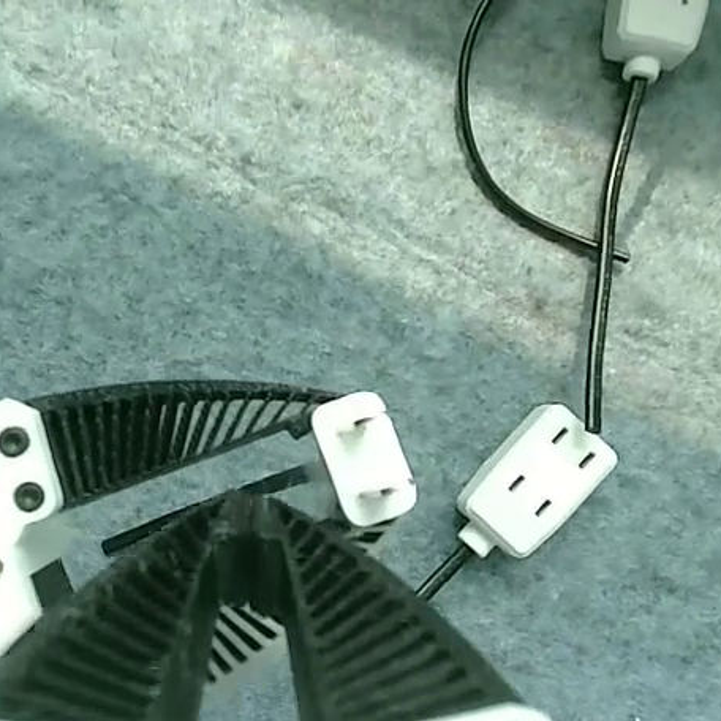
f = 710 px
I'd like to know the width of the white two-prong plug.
0.6 in
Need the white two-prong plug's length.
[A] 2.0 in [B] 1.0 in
B
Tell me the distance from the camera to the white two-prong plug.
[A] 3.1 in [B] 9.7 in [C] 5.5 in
C
